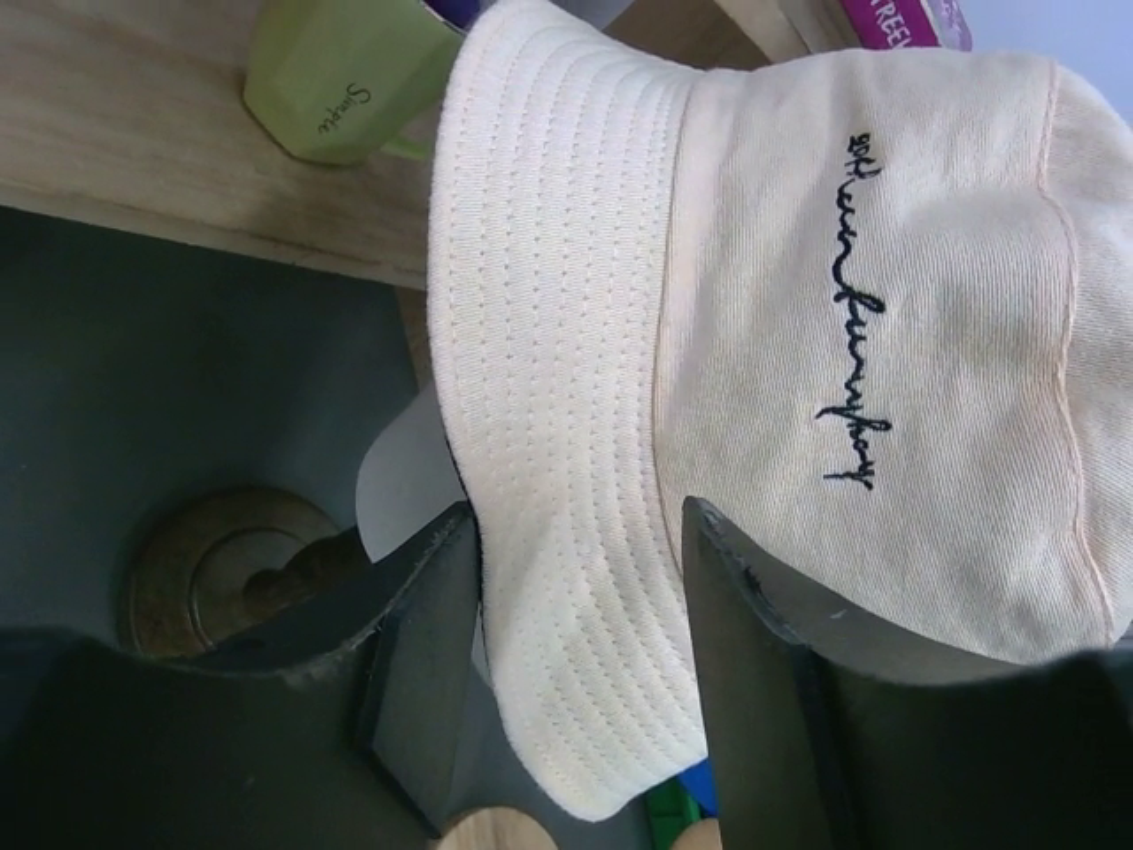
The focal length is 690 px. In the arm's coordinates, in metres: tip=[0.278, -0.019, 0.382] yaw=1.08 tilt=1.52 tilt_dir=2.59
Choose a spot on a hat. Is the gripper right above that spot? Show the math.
Hat: pixel (816, 293)
Spot straight below the gripper: (51, 742)
Gap right in the picture ≈ 0.023 m
Gap up in the picture ≈ 0.048 m
Picture right, in the arm's axes = (cos(yaw), sin(yaw)) = (cos(1.08), sin(1.08)) = (0.471, 0.882)
Picture up, in the arm's axes = (-sin(yaw), cos(yaw)) = (-0.882, 0.471)
Move = gap right × picture right + gap up × picture up = 0.023 × (0.471, 0.882) + 0.048 × (-0.882, 0.471) = (-0.032, 0.043) m
Goal = tip + move = (0.278, -0.019) + (-0.032, 0.043) = (0.246, 0.024) m
Length of the move = √((-0.032)² + 0.043²) = 0.054 m
Lined up (within 0.02 m)? 0.054 ≥ 0.02, so no
